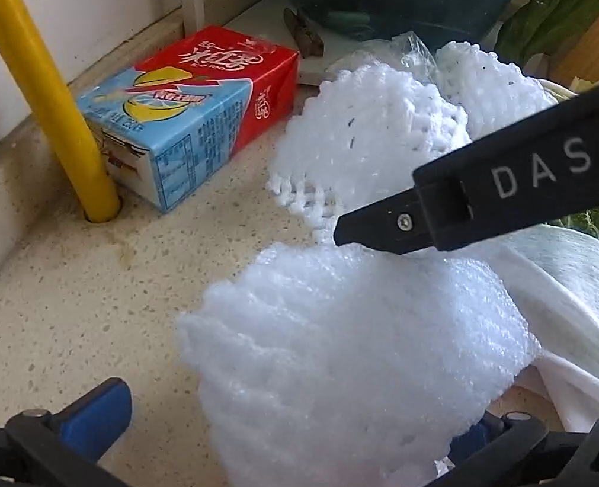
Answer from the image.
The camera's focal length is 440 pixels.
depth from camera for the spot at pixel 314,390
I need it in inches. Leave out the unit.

3.6

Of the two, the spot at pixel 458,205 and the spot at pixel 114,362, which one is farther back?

spot at pixel 114,362

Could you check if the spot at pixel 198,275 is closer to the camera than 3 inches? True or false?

False.

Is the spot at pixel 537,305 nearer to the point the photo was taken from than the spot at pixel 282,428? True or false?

False.

